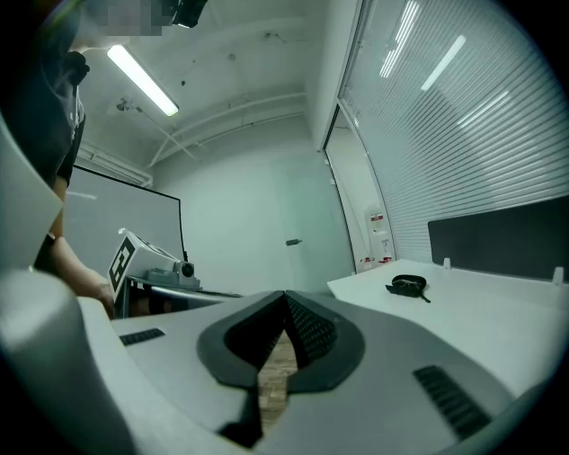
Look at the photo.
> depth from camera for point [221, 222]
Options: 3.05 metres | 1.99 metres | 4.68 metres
1.99 metres
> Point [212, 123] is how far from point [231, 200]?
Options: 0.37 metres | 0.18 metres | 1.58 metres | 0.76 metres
1.58 metres
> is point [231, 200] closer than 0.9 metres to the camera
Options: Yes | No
No
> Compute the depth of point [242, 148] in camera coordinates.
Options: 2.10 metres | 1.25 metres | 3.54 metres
2.10 metres
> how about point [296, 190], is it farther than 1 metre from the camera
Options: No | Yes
Yes
